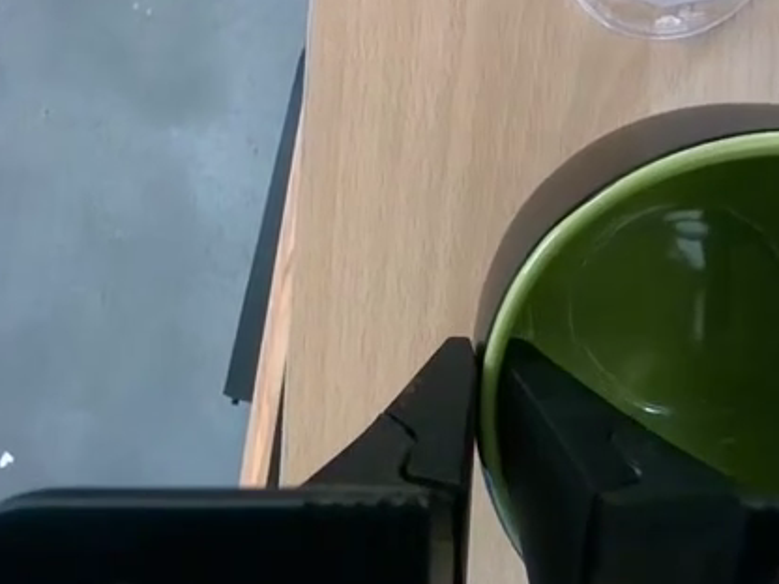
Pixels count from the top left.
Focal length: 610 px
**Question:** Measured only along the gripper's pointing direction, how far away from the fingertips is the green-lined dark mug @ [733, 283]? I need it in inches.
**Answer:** 1.9 inches

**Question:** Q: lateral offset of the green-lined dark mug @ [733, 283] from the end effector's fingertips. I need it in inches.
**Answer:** right 2.6 inches

